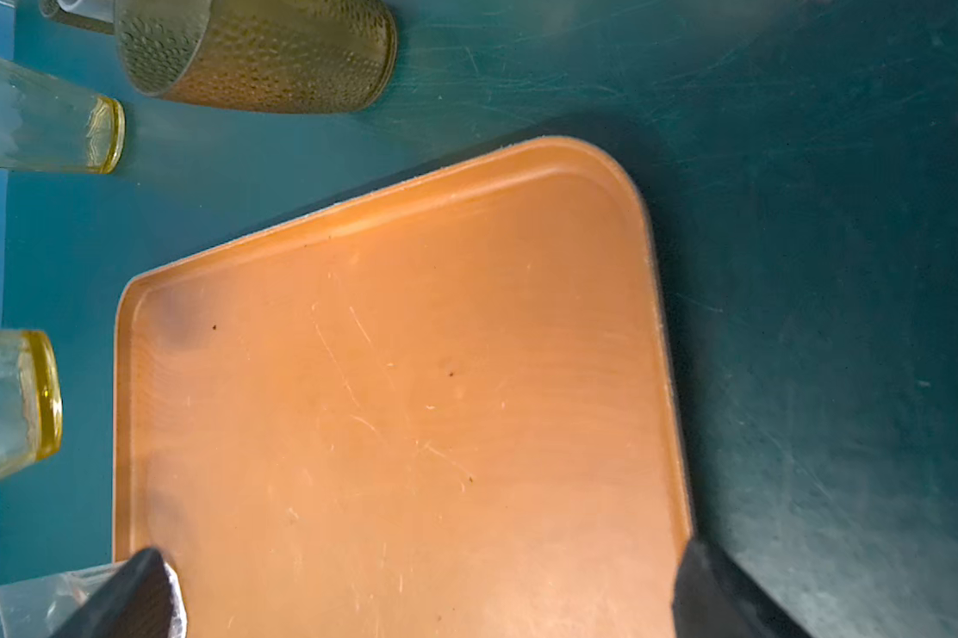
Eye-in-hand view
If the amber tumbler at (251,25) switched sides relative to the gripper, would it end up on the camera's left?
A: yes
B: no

B

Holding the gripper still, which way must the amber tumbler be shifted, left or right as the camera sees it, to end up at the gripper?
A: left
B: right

B

